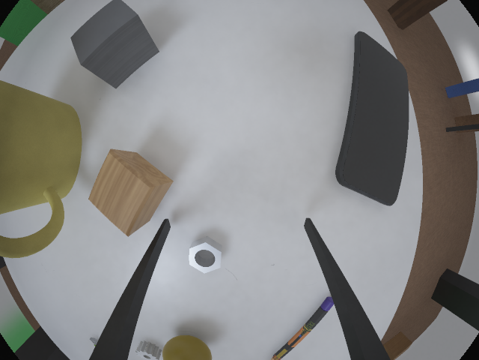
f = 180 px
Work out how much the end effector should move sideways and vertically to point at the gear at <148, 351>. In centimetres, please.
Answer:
left: 9.2, down: 13.0
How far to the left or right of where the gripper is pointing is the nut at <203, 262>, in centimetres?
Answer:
left: 2.2
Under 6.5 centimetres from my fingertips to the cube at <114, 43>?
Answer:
no
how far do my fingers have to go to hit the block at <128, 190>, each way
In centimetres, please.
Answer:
left: 5.0, up: 3.3, back: 1.7
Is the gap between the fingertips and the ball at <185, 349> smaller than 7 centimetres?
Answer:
no
